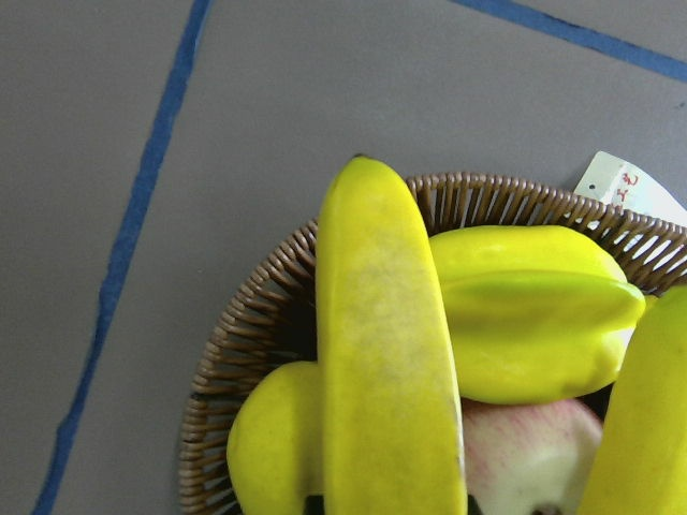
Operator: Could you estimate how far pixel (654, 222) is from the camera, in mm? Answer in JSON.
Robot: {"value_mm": 204}
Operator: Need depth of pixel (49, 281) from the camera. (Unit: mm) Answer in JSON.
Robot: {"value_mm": 233}
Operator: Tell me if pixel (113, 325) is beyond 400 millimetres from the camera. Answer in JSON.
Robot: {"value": false}
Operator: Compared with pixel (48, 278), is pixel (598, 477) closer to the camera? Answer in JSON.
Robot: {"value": true}
